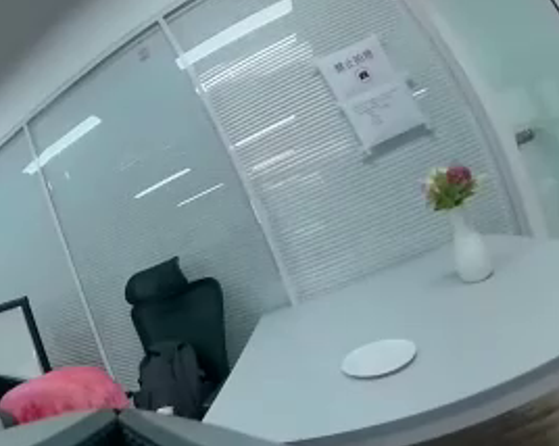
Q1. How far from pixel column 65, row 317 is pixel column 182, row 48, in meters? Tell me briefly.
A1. Just about 1.75 m.

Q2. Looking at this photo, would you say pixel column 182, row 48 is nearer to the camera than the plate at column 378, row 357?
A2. no

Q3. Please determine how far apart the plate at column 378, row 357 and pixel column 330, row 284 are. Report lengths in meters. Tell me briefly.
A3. Just about 0.83 m.

